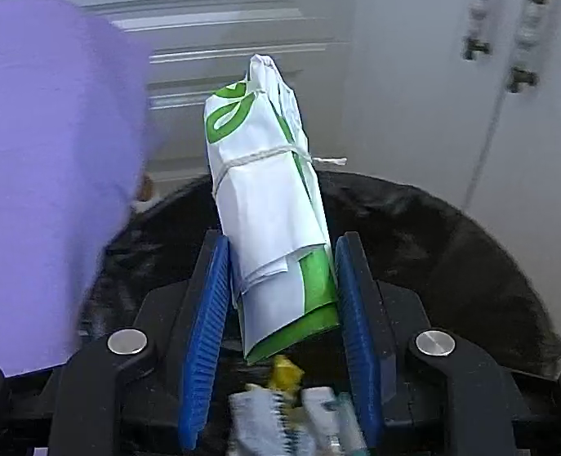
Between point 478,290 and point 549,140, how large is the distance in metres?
0.204

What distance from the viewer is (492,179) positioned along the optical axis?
0.533 metres

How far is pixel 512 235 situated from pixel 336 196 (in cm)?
27.4

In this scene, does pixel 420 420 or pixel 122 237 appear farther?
pixel 122 237

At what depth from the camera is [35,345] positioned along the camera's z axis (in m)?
0.169

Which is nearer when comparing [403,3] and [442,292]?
[442,292]

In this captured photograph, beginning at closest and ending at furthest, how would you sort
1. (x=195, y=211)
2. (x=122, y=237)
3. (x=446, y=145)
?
(x=122, y=237)
(x=195, y=211)
(x=446, y=145)

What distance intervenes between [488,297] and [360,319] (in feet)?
0.844

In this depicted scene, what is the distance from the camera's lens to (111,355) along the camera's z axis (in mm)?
78

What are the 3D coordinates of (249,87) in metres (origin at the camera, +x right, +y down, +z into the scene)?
(-0.009, -0.040, 0.139)

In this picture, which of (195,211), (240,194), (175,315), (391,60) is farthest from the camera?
(391,60)

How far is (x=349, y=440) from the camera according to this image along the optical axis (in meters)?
0.332

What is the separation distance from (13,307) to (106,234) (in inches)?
5.12

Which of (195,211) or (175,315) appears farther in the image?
(195,211)

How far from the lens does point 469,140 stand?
56.0cm

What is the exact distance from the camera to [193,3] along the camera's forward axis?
2.372 feet

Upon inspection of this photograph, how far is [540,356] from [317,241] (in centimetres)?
21.1

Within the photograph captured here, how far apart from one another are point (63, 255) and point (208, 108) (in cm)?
10.9

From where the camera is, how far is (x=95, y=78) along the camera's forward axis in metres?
0.332

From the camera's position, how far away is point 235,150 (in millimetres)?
129

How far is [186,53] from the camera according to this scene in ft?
2.573

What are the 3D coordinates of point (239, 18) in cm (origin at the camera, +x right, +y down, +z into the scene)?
(-6.7, -33.5, 76.2)

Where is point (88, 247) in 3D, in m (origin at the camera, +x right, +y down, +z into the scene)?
(-0.103, 0.013, 0.260)
